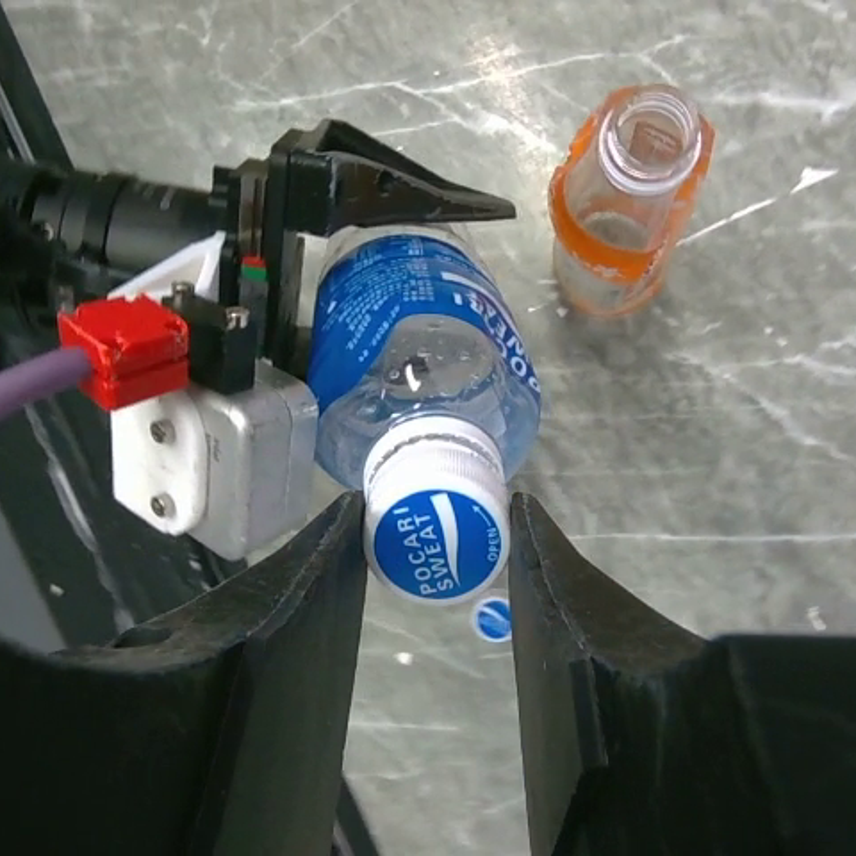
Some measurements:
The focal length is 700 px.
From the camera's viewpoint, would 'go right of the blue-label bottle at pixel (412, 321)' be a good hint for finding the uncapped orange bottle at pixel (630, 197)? yes
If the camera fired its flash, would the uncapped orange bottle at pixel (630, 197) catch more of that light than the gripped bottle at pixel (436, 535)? no
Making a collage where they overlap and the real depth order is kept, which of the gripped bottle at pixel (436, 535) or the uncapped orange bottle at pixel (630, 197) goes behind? the uncapped orange bottle
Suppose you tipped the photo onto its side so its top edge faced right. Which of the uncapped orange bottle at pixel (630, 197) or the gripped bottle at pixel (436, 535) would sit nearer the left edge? the gripped bottle
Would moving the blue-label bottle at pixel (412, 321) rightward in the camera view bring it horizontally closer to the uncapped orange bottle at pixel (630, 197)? yes
